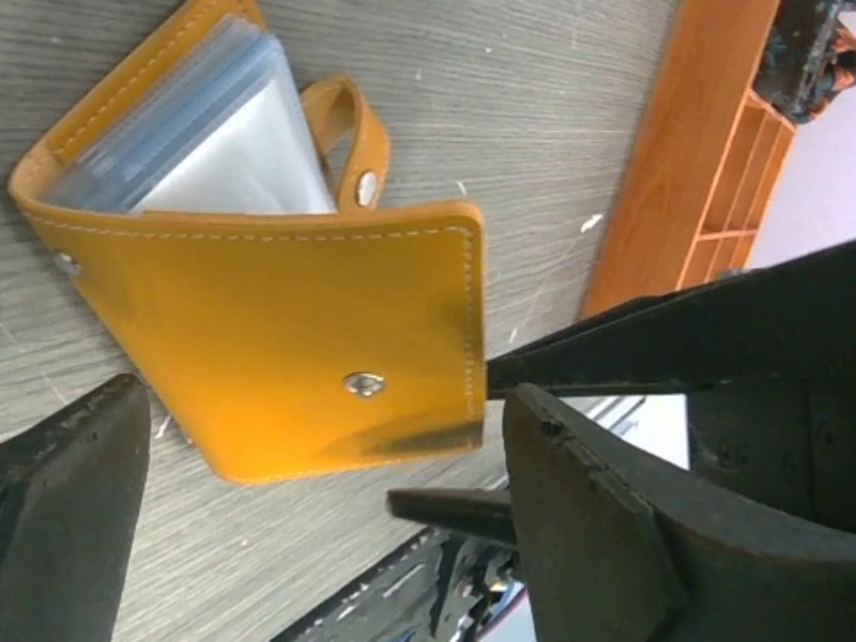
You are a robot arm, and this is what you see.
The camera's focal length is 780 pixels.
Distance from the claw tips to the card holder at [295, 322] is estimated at 2 centimeters.
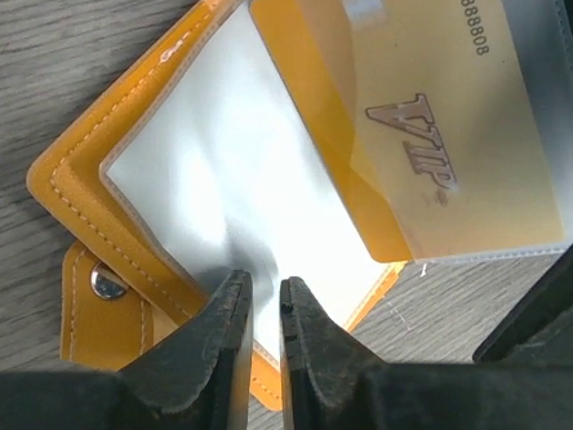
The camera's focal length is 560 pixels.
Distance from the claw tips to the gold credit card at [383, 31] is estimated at 7 centimeters.
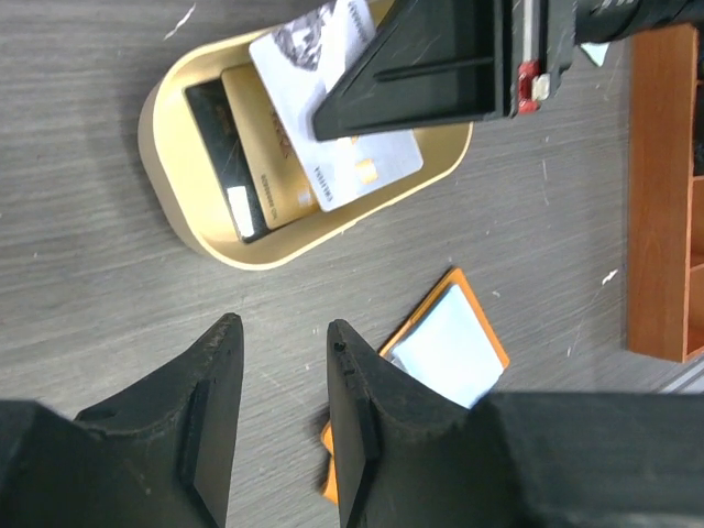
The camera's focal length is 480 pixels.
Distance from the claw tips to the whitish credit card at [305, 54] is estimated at 12 centimeters.
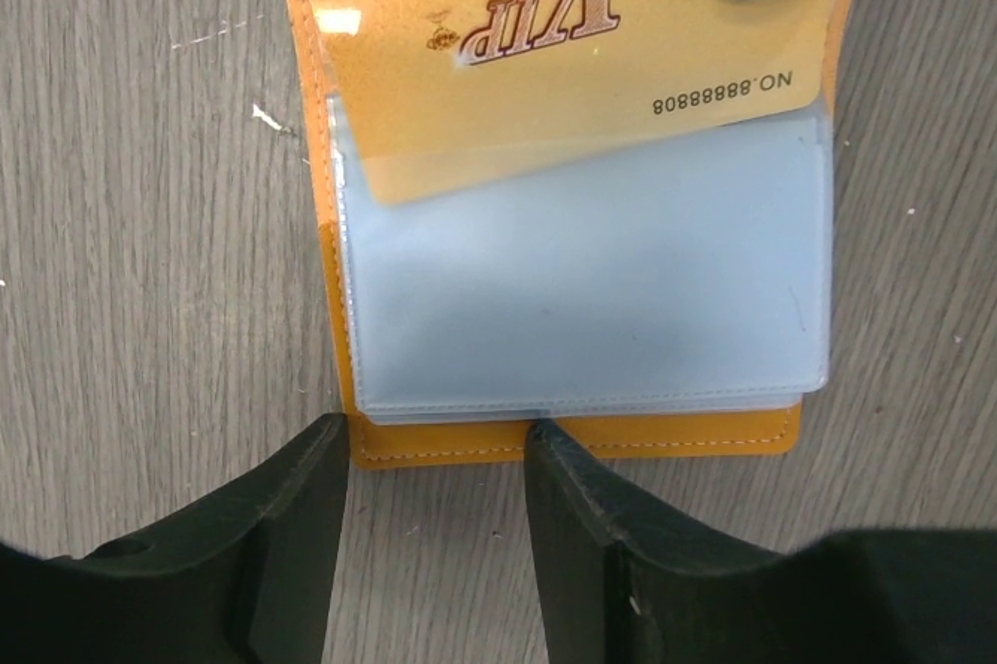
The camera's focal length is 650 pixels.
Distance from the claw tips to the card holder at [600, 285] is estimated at 5 centimeters.
